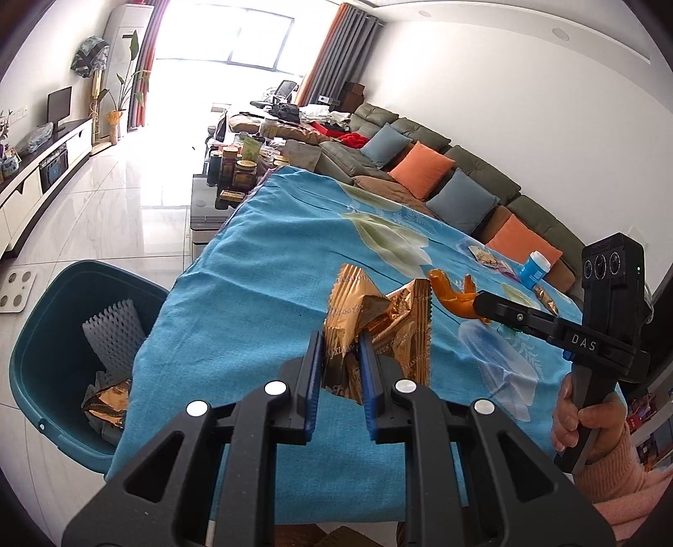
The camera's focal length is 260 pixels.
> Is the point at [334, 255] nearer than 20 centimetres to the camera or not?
No
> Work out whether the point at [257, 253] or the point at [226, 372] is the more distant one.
point at [257, 253]
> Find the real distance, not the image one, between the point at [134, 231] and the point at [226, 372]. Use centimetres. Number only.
147.0
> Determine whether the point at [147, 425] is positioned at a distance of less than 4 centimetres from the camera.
No
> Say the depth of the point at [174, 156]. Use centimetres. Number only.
190.0
